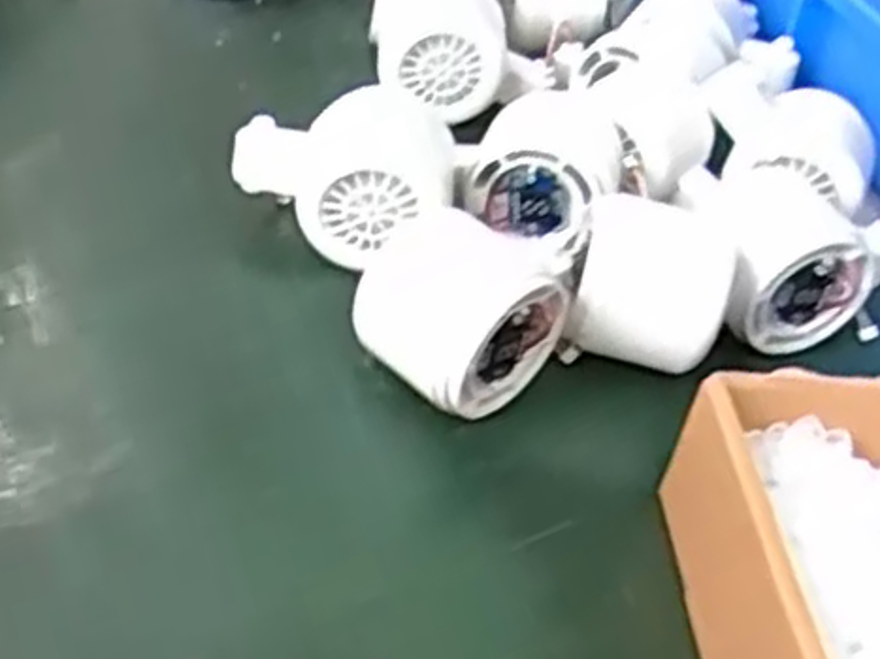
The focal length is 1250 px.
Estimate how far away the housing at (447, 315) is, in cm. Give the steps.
Opposite edges: (384, 243), (542, 369)
Actual size ≈ 7.0 cm
Size in the image = √((542 - 384)² + (369 - 243)²) = 202 px
Distance = focal length × actual size / size in the image = 1250 × 7.0 / 202 = 43.3 cm
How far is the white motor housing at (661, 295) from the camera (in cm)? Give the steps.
Opposite edges: (672, 204), (636, 366)
Actual size ≈ 6.1 cm
Size in the image = √((672 - 636)² + (366 - 204)²) = 166 px
Distance = focal length × actual size / size in the image = 1250 × 6.1 / 166 = 45.9 cm
